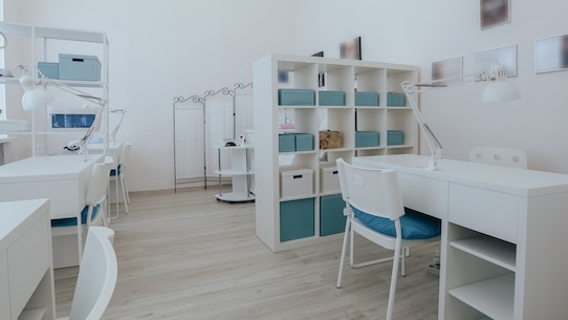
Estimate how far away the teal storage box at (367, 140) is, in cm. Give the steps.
Edges: (355, 139), (379, 139)
Actual size: about 25.7 cm
Size in pixels = 379 - 355 = 24 px
Focal length: about 300 px
Depth = focal length * actual size / size in pixels = 300 * 25.7 / 24 = 321.2 cm
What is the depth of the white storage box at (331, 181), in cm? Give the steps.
Edges: (329, 164), (329, 194)
Actual size: about 29.4 cm
Size in pixels = 194 - 164 = 30 px
Depth = focal length * actual size / size in pixels = 300 * 29.4 / 30 = 294.0 cm
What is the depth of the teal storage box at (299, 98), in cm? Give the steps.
Edges: (278, 97), (315, 97)
Actual size: about 34.9 cm
Size in pixels = 315 - 278 = 37 px
Depth = focal length * actual size / size in pixels = 300 * 34.9 / 37 = 283.0 cm
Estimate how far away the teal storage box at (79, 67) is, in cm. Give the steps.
Edges: (58, 66), (101, 68)
Actual size: about 40.6 cm
Size in pixels = sqrt((101 - 58)^2 + (68 - 66)^2) = 43 px
Depth = focal length * actual size / size in pixels = 300 * 40.6 / 43 = 283.3 cm
